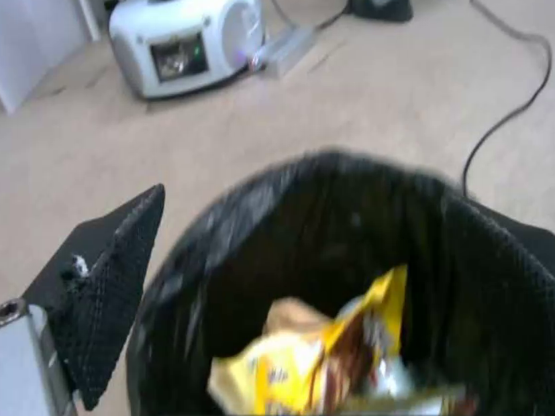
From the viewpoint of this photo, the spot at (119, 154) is 35.6in away.
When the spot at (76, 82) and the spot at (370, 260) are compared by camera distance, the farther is the spot at (76, 82).
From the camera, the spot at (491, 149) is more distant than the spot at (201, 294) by 16.2in.
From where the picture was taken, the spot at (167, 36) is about 36.9in away.
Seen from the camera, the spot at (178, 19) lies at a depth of 36.3in.
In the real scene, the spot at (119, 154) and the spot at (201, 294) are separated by 30.4in, point to point.
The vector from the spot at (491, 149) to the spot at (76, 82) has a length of 57.6in.
